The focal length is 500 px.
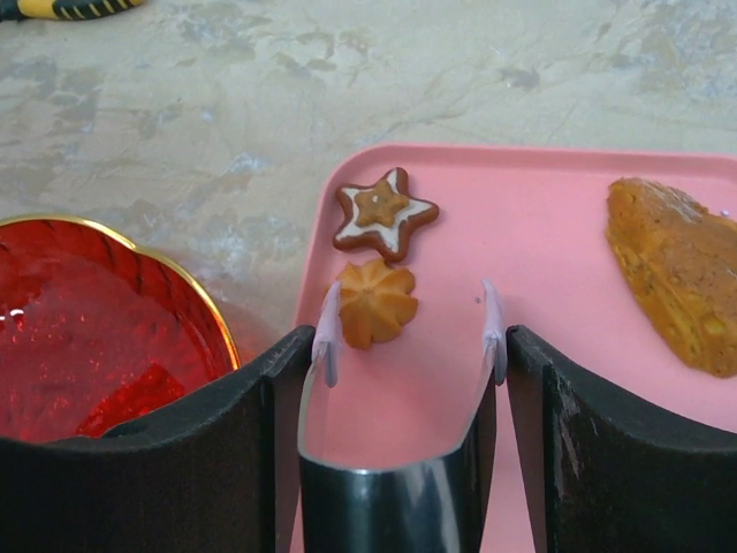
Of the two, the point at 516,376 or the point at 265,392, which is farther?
the point at 516,376

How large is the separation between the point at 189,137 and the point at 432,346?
18.9cm

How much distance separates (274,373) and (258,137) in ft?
0.70

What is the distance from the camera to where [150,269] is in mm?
226

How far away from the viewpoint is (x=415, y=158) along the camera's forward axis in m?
0.26

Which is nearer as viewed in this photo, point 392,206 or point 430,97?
point 392,206

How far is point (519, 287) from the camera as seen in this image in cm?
22.3

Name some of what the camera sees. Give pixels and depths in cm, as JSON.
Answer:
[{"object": "star biscuit", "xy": [384, 213], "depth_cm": 23.7}, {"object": "pink tray", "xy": [564, 219], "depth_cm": 23.2}, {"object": "large brown pastry", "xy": [697, 277], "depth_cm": 18.6}, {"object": "small orange swirl biscuit", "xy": [377, 302], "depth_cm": 22.2}]

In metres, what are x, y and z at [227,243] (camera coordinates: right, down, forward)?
(-0.071, -0.017, 0.264)

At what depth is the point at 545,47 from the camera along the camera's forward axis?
281 mm

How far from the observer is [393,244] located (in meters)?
0.23

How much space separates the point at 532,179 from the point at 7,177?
300 mm

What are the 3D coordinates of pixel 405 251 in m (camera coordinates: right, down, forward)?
(0.018, -0.012, 0.235)

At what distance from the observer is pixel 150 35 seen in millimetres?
344

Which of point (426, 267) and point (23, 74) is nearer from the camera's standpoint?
point (426, 267)

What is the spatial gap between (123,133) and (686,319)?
0.32 meters

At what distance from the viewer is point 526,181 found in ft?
0.80

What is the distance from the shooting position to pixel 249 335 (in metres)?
0.24
